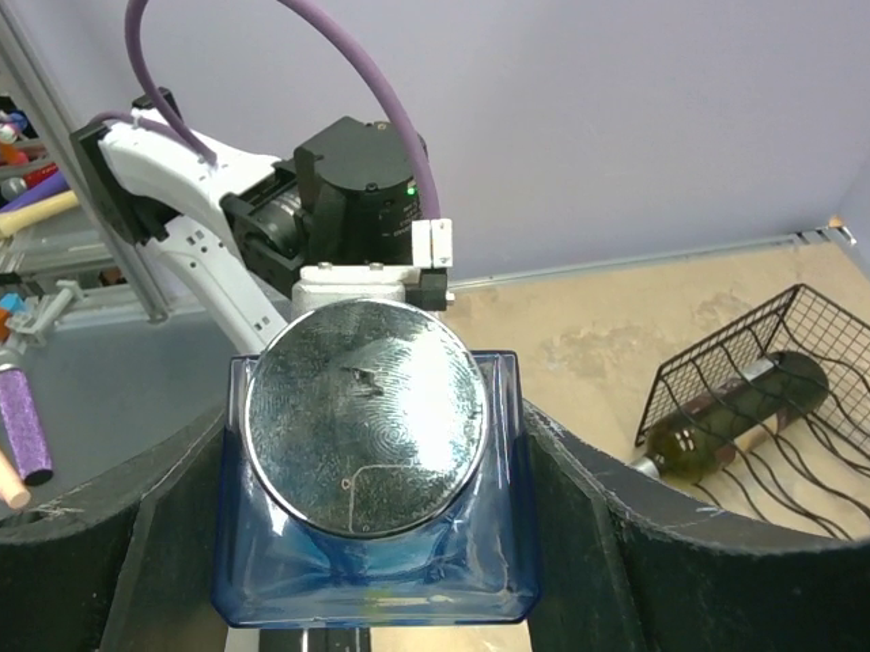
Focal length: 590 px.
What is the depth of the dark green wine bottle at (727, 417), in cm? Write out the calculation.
Real span: about 6.7 cm
Edges: (711, 391), (748, 450)
Apparent span = sqrt((748 - 711)^2 + (450 - 391)^2) = 70 px
Distance = focal length * real span / apparent span = 590 * 6.7 / 70 = 56.5 cm
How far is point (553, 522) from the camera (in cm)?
10.2
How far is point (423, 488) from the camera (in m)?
0.10
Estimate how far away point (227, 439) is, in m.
0.12
